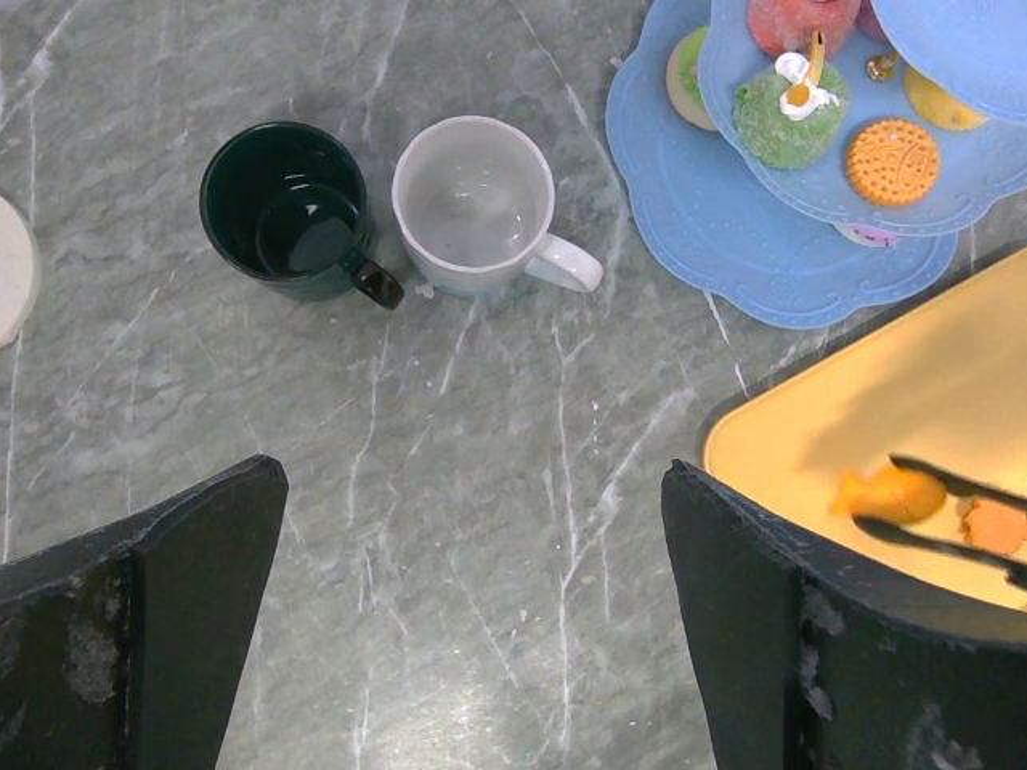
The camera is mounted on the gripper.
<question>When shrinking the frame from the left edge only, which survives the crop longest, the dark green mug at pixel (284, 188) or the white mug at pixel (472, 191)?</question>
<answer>the white mug</answer>
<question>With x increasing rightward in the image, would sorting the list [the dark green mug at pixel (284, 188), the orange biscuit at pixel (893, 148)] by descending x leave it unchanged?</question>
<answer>no</answer>
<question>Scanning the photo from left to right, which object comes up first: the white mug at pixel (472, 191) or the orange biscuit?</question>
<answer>the white mug</answer>
